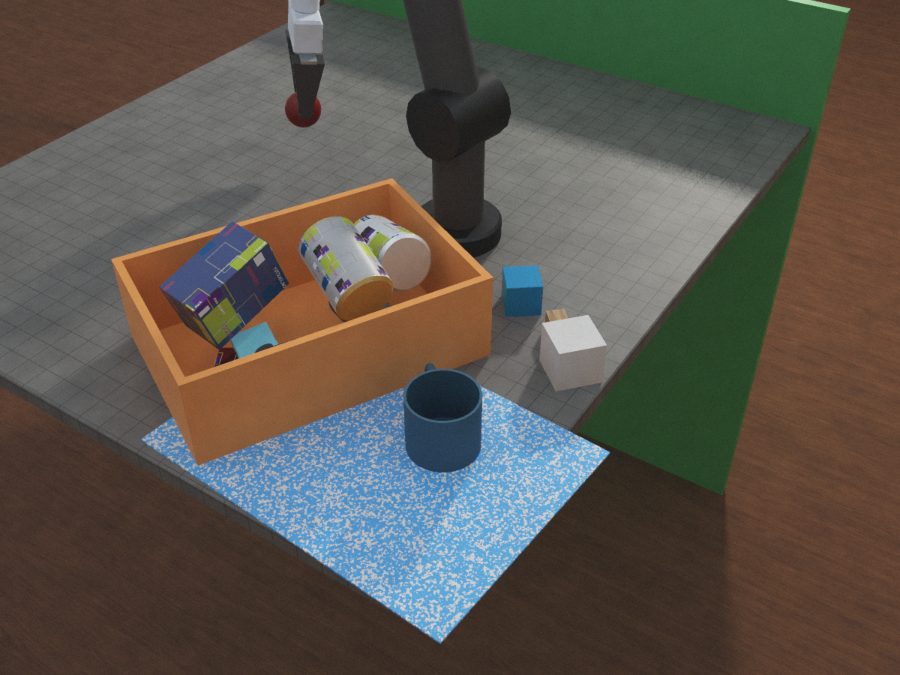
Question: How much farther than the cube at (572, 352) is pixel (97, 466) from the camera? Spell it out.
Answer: One hundred twenty-two centimetres.

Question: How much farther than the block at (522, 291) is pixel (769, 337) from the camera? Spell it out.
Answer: One hundred forty-six centimetres.

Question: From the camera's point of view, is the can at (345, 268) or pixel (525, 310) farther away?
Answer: Pixel (525, 310).

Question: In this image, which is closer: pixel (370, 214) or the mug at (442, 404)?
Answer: The mug at (442, 404).

